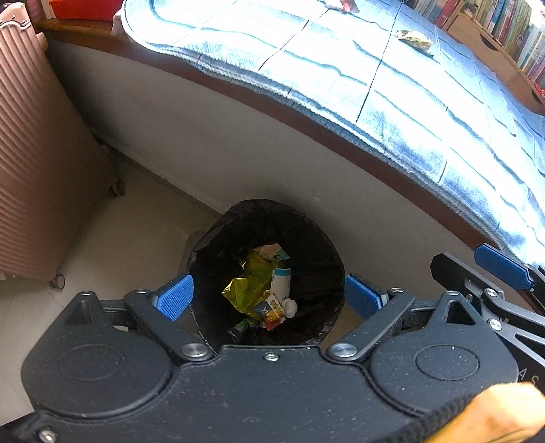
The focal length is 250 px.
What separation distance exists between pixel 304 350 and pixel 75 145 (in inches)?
28.29

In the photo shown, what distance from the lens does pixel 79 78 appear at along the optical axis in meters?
0.438

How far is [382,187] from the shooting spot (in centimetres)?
32.8

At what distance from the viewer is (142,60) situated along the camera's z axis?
27.8 centimetres

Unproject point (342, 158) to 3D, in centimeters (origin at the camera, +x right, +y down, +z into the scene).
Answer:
(9.4, -7.4, 32.0)

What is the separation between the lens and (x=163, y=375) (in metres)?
0.048

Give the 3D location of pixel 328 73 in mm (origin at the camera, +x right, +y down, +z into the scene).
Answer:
(61, -150, 235)

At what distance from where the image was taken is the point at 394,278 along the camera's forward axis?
557mm

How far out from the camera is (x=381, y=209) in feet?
1.211

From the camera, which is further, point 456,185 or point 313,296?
point 313,296

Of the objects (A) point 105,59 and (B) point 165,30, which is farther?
(A) point 105,59

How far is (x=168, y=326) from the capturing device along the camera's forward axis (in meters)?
0.069

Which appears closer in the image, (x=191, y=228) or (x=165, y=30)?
(x=165, y=30)

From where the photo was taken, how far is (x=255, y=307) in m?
0.512

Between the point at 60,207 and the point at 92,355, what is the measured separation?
29.68 inches

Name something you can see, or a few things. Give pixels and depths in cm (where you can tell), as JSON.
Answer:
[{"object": "ribbed pink suitcase", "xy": [37, 163]}, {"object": "bin", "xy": [316, 238], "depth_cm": 48.3}, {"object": "floor", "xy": [112, 234], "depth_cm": 76.1}]

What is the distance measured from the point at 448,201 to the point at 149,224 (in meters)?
0.829

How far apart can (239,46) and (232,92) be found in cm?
5.6
